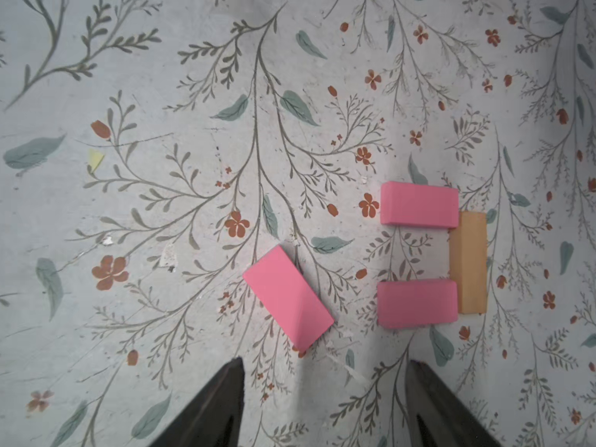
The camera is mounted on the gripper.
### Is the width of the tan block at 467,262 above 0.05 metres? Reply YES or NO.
NO.

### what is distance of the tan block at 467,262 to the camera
20.6 centimetres.

